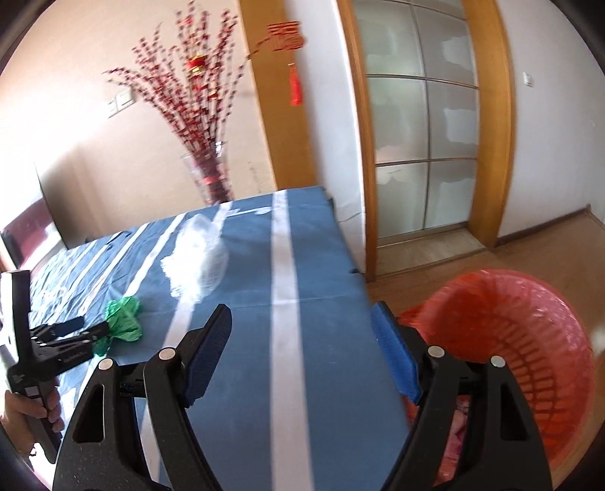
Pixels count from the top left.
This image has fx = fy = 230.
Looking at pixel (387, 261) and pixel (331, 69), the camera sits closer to pixel (331, 69).
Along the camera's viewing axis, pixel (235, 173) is 88.3cm out.
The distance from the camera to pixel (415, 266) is 130.0cm.
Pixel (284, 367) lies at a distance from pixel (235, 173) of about 84.1cm.
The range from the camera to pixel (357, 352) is 18.9cm.
